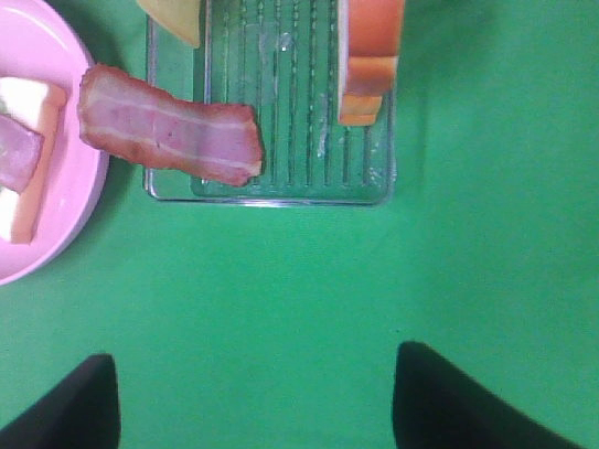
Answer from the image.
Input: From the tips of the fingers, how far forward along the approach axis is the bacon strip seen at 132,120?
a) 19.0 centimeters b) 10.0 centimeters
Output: a)
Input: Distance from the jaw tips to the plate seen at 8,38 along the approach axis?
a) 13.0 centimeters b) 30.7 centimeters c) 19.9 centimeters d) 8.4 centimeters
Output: b)
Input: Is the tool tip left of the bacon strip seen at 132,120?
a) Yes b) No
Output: b)
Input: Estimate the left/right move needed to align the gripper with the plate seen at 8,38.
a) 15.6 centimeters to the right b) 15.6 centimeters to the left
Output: b)
